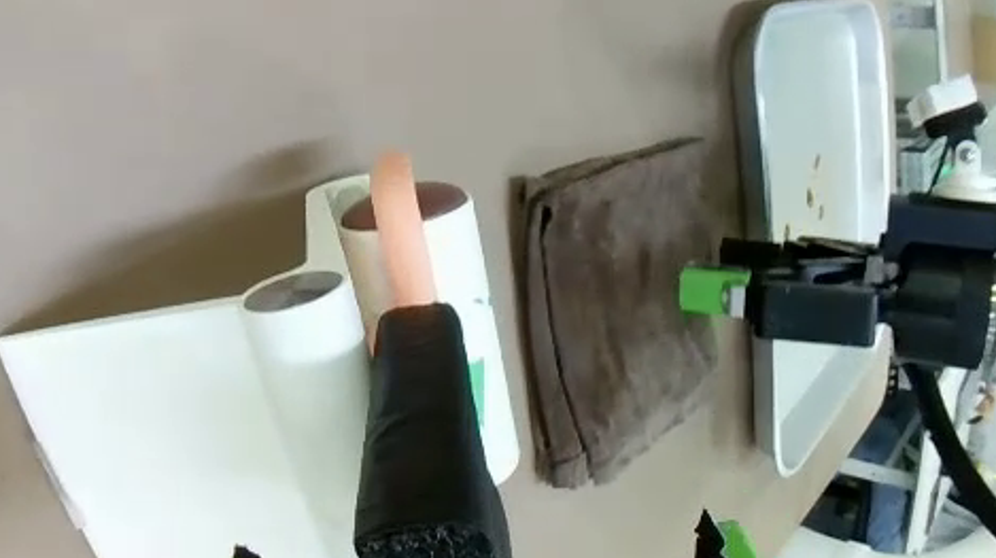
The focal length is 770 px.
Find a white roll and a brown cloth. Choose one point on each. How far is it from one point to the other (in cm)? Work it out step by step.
White roll: pixel (304, 327), depth: about 15.8 cm
Brown cloth: pixel (621, 363), depth: about 39.9 cm
Difference in the image plane: about 11.1 cm
Depth difference = 39.9 - 15.8 = 24.1 cm
Distance = sqrt(difference in the image plane^2 + depth difference^2) = sqrt(11.1^2 + 24.1^2) = 26.5 cm
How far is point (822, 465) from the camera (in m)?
0.753
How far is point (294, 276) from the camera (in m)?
0.167
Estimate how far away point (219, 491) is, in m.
0.199
